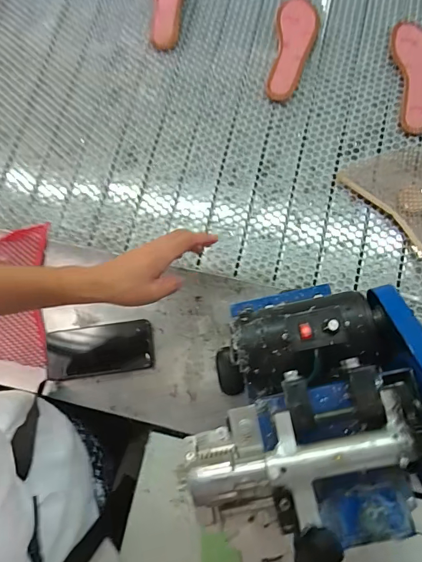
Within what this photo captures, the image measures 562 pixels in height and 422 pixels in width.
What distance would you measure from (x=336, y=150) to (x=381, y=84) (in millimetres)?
153

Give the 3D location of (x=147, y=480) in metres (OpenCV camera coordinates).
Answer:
(-0.094, 0.296, 0.580)

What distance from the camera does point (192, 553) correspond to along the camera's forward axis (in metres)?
0.55

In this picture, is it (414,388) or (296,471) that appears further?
(414,388)

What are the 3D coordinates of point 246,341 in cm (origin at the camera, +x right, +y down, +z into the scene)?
(4.1, 7.1, 46.0)

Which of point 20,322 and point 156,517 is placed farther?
point 20,322

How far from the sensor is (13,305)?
43.0cm

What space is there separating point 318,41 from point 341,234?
384 millimetres

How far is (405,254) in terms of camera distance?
641mm

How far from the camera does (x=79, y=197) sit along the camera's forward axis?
741 millimetres

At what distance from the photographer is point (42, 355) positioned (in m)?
0.65

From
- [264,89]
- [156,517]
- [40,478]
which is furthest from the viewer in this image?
[264,89]

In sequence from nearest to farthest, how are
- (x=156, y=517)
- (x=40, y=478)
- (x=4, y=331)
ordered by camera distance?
(x=40, y=478) → (x=156, y=517) → (x=4, y=331)

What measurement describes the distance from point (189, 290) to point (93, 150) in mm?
337

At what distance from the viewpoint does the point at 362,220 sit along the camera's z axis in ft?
2.19

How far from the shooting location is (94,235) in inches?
28.01

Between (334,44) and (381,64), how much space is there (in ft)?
0.32

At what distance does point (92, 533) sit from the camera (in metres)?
0.49

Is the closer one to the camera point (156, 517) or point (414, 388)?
point (414, 388)

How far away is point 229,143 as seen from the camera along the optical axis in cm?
73.7

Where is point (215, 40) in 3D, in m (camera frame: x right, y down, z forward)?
(0.010, -0.467, 0.811)

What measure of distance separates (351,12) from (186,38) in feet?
1.05

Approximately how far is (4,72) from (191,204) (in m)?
0.48
